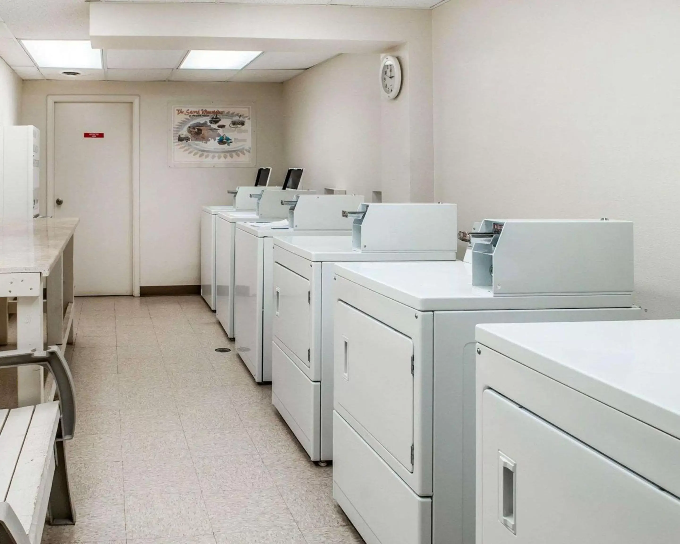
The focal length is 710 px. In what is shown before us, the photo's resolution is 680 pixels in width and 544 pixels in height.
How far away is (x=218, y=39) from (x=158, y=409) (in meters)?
2.09

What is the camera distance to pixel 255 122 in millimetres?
7375

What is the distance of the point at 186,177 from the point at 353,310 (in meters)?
5.42

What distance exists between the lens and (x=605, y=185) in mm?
2646

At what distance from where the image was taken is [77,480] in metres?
2.75

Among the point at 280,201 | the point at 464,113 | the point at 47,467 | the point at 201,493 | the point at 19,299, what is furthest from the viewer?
the point at 280,201

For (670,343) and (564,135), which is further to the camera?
(564,135)

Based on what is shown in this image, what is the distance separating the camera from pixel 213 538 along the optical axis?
7.58 feet

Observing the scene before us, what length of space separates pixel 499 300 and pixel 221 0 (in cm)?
281

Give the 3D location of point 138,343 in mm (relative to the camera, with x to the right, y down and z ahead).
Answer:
(-1467, 520, 5148)

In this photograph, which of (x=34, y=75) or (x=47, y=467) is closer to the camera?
(x=47, y=467)

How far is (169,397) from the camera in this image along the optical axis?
3.88m

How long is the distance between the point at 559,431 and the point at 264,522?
5.07 feet

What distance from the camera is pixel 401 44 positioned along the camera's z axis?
4.15 meters

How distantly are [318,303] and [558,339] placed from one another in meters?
1.59

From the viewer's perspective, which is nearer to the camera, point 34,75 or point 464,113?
point 464,113

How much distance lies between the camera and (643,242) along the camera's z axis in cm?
246

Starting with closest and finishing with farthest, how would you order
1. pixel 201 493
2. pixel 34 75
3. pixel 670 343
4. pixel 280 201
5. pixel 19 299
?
pixel 670 343 → pixel 19 299 → pixel 201 493 → pixel 280 201 → pixel 34 75

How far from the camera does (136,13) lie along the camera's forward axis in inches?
155

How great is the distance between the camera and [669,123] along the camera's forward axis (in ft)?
7.65

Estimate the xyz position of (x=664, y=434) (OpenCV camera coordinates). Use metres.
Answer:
(0.41, 0.21, 0.90)

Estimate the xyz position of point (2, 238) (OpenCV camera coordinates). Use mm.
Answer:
(-1553, -156, 3256)

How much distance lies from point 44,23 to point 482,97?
2863 mm
